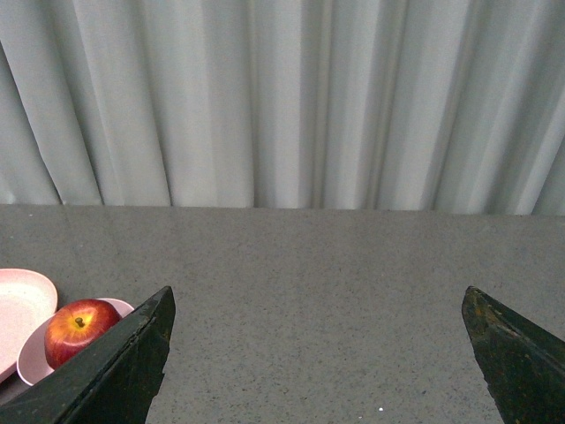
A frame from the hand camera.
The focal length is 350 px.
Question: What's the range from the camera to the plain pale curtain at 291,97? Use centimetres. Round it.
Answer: Maybe 63 centimetres.

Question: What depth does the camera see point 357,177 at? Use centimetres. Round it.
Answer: Close to 72 centimetres.

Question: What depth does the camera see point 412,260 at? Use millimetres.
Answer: The depth is 586 millimetres.

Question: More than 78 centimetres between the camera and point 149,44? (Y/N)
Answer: N

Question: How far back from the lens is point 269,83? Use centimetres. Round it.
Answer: The camera is 63 centimetres from point 269,83.

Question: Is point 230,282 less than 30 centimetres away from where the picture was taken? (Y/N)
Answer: N

